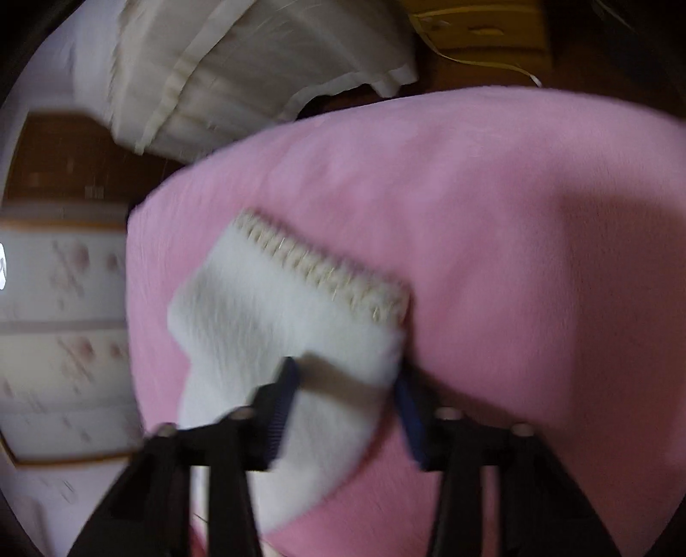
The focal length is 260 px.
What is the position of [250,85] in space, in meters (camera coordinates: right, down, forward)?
(-0.325, -0.731, 0.654)

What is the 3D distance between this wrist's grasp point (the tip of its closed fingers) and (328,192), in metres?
0.094

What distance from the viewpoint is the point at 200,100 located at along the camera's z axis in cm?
71.8

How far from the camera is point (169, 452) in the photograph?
52mm

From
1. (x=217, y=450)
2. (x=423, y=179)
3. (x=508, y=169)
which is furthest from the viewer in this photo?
(x=423, y=179)

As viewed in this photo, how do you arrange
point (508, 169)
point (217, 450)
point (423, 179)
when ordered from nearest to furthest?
point (217, 450) → point (508, 169) → point (423, 179)

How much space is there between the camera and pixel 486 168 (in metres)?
0.084

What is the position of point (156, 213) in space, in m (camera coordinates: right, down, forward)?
(-0.390, -0.170, 0.429)

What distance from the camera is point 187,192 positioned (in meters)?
0.294

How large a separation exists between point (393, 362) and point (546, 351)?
0.199 feet

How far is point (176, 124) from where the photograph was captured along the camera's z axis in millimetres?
918

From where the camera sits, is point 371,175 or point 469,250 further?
point 371,175

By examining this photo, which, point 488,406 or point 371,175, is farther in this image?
point 371,175

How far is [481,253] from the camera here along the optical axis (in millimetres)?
89

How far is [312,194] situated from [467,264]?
9.7 centimetres

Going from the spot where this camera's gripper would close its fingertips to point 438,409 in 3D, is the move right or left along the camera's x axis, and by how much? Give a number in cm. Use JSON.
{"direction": "right", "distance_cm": 2.9}

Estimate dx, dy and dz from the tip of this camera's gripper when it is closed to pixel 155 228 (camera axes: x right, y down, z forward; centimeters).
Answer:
(-38.5, -17.2, 29.6)

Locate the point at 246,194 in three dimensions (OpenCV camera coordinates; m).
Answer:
(-0.079, -0.082, 0.193)

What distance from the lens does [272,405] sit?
0.080 m

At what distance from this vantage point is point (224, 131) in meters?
1.017

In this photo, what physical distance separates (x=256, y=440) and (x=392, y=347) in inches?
2.45

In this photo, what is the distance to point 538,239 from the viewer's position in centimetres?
7.0

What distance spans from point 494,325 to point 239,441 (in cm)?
9.2

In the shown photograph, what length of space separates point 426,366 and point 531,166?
8.9 centimetres

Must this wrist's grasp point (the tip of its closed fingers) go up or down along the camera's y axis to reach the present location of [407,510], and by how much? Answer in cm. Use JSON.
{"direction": "down", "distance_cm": 7.9}

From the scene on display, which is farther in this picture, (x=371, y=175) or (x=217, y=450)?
(x=371, y=175)
